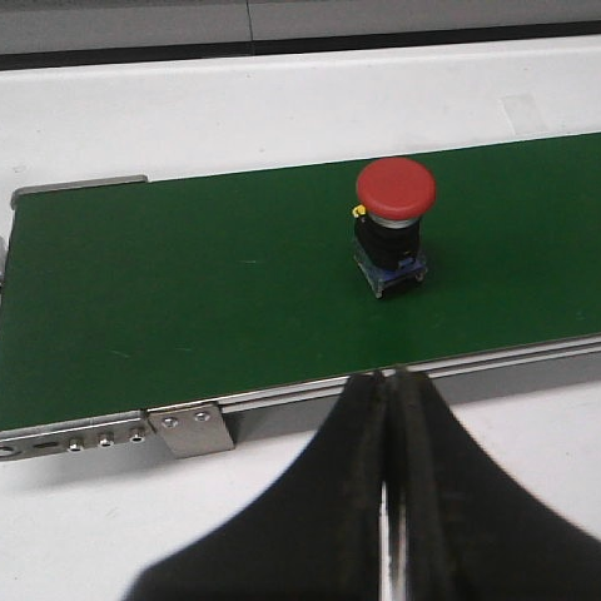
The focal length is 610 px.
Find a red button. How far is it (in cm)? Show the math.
Position in the image: (395, 187)
Edge pixels: (357, 189), (435, 189)
Span in the image = 435 - 357 = 78 px
Physical span ≈ 3.6 cm
Depth = focal length * physical span / span in the image = 610 * 3.6 / 78 = 28.2 cm
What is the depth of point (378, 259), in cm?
31.7
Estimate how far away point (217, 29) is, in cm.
53.9
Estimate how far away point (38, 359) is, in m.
0.313
